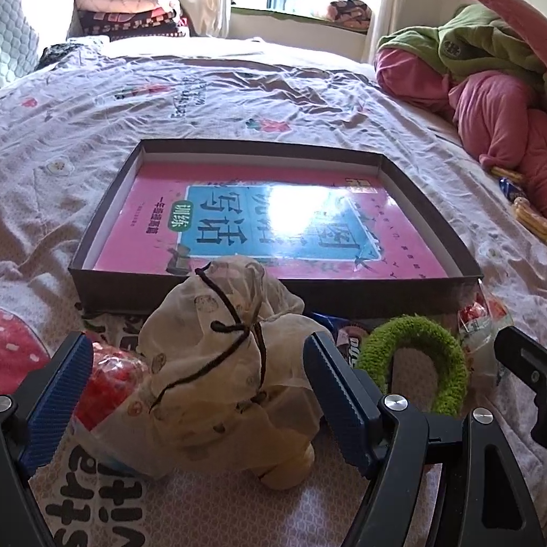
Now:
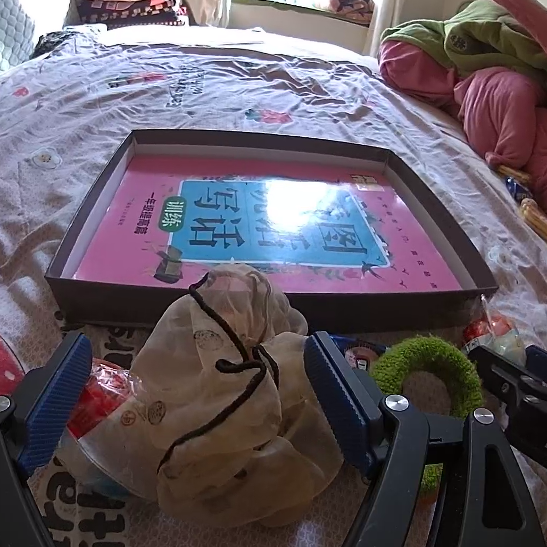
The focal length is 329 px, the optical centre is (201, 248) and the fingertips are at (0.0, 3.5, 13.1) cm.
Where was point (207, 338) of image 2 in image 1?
[204, 302]
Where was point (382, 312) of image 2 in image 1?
[372, 297]
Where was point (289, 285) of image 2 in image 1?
[287, 275]
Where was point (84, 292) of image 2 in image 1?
[104, 283]
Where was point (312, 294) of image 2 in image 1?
[307, 280]
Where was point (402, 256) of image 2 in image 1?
[393, 250]
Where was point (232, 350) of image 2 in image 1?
[226, 315]
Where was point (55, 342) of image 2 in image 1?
[74, 329]
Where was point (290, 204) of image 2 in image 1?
[289, 206]
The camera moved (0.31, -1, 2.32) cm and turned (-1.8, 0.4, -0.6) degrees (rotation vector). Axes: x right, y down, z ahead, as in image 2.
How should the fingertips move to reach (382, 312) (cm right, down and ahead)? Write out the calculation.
Match in image 1: (372, 297)
Lens distortion: significant, but it mostly cancels in the depth
With the camera's turn undone = (372, 297) rotated by (1.8, -0.4, 0.6) degrees = (368, 288)
Parallax in y = 288 - 312 = -24 px
Pixels from centre = 288 - 248 = 40 px
Depth = (focal length · move down - pixels from centre · move ahead) / parallax = (329 · (-1) - 40 · 2.32) / (-24) = (-329 - 92.8) / (-24) = -421.8 / (-24) = 17.6 cm
Right of the camera ≈ 11.0 cm
Down from the camera ≈ 3.9 cm
Offset = (right, down, depth) - fingertips = (11.0, 3.9, 17.6) - (0.0, 3.5, 13.1) = (11.0, 0.4, 4.5) cm
Between the fingers? no
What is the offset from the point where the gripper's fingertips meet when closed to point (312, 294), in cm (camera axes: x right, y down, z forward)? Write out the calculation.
Match in image 1: (307, 280)
Lens distortion: small
With the camera's turn undone = (307, 280) rotated by (1.8, -0.4, 0.6) degrees = (304, 271)
Parallax in y = 271 - 294 = -23 px
Pixels from centre = 271 - 248 = 23 px
Depth = (focal length · move down - pixels from centre · move ahead) / parallax = (329 · (-1) - 23 · 2.32) / (-23) = (-329 - 53.36) / (-23) = -382.36 / (-23) = 16.6 cm
Right of the camera ≈ 5.9 cm
Down from the camera ≈ 2.4 cm
Offset = (right, down, depth) - fingertips = (5.9, 2.4, 16.6) - (0.0, 3.5, 13.1) = (5.9, -1.1, 3.5) cm
Between the fingers? no
